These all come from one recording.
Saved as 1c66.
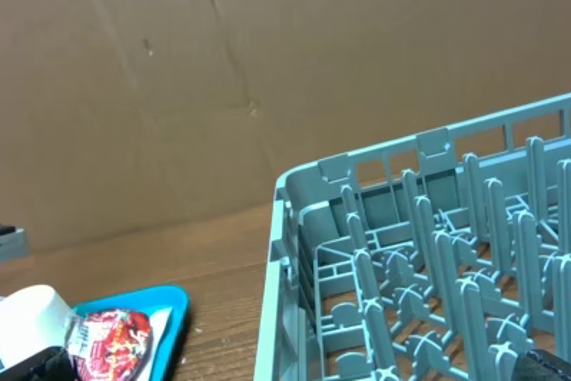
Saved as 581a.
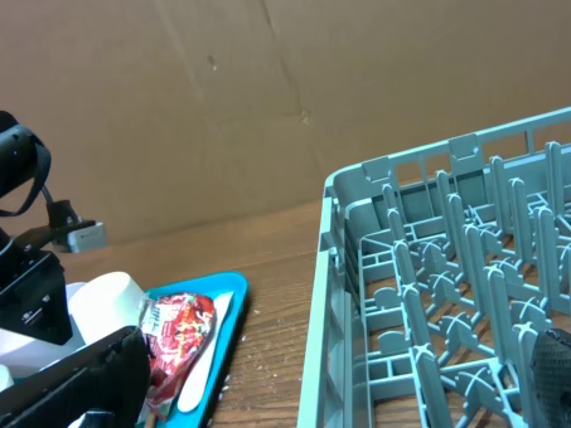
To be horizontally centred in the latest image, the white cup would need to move right.
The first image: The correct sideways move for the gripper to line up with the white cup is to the left.
